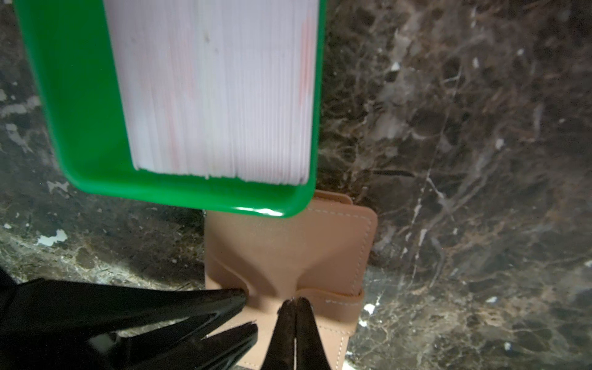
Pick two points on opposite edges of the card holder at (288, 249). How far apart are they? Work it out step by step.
Real size: about 8.0 cm
Edges: (205, 279), (363, 279)
Size in pixels = 363 - 205 = 158 px
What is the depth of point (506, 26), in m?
0.073
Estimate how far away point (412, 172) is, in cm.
9.1
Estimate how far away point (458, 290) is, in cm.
10.1
